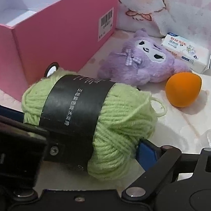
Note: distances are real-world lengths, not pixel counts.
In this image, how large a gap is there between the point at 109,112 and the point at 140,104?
2.2cm

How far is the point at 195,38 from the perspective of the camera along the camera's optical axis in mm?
280

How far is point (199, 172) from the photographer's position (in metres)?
0.07

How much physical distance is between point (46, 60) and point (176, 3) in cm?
23.6

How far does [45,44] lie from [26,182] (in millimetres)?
136

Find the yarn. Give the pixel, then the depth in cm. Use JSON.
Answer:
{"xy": [93, 119], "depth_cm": 12.3}

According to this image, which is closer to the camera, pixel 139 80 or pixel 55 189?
pixel 55 189

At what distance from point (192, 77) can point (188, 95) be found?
0.02 metres

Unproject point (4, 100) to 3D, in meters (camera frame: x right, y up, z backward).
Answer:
(-0.124, 0.005, -0.211)

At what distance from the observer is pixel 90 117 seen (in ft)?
0.41

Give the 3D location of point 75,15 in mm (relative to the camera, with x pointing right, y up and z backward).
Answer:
(-30, 95, -183)

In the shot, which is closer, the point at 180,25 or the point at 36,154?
the point at 36,154

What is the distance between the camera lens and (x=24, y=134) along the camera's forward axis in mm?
58

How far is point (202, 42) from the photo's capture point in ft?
0.91

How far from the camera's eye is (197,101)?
0.23 m

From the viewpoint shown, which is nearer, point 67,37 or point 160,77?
point 67,37

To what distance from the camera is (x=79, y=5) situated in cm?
18.1

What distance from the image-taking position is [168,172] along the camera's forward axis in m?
0.07
